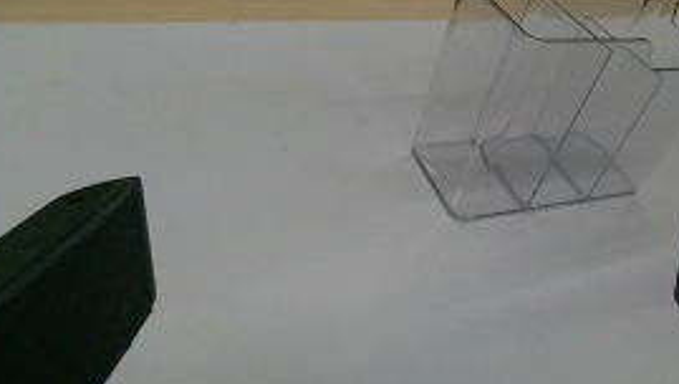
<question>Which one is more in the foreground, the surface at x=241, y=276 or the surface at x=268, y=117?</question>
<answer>the surface at x=241, y=276</answer>
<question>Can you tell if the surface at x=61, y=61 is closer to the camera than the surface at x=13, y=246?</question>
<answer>no</answer>
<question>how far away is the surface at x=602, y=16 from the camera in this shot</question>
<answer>roughly 27.4 centimetres</answer>
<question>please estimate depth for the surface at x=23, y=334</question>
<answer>roughly 6.4 centimetres</answer>
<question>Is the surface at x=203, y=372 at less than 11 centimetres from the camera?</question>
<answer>no</answer>
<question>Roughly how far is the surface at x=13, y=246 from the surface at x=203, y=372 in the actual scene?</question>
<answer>roughly 13.8 centimetres</answer>
